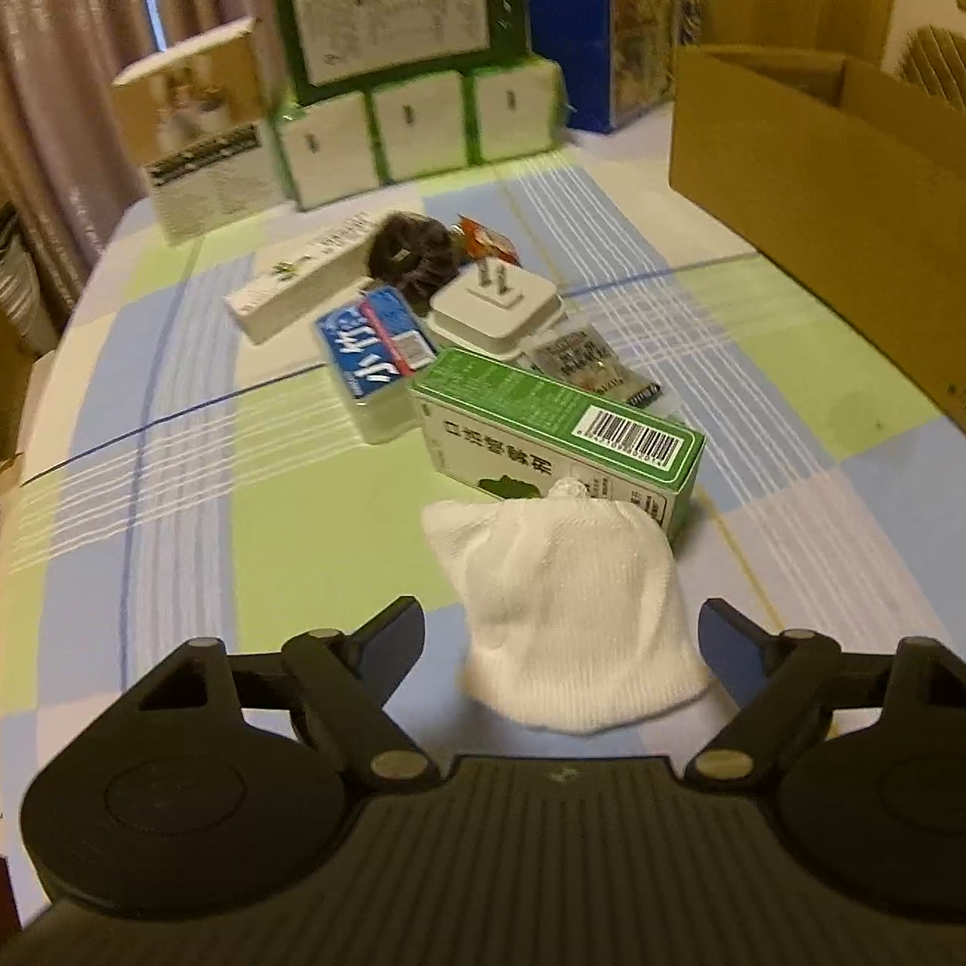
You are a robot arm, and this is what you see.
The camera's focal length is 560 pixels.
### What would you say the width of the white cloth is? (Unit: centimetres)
Close to 7.5 cm.

